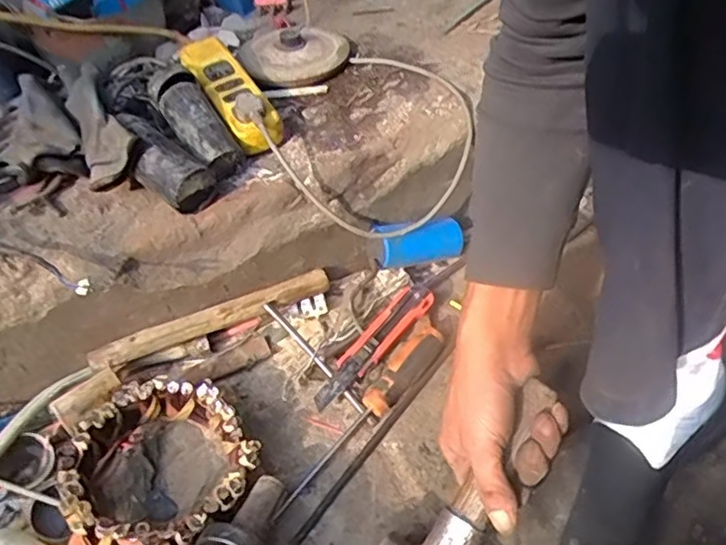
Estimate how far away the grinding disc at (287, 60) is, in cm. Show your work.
Edges: (239, 61), (351, 47)
Actual size across the view ~ 14.5 cm
Size in pixels = sqrt((351 - 239)**2 + (61 - 47)**2) = 113 px
Focal length ~ 610 px
Depth = focal length * actual size / size in pixels = 610 * 14.5 / 113 = 78.3 cm
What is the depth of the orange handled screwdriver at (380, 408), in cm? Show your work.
Edges: (429, 319), (274, 519)
Actual size across the view ~ 24.5 cm
Size in pixels = sqrt((429 - 274)**2 + (519 - 319)**2) = 253 px
Depth = focal length * actual size / size in pixels = 610 * 24.5 / 253 = 59.1 cm
